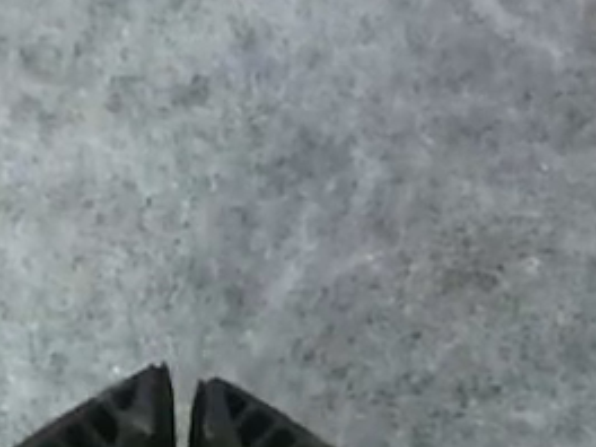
Q: hey which is further back, point (3, 75) or point (195, 407)
(1) point (195, 407)
(2) point (3, 75)
A: 2
Q: Which is the more faraway one, point (312, 443) or point (220, 10)?
(1) point (220, 10)
(2) point (312, 443)
A: 1
Q: Give me the depth of point (84, 299).
(1) 25.2 centimeters
(2) 68.1 centimeters
(3) 15.3 centimeters
(4) 41.4 centimeters
A: 3
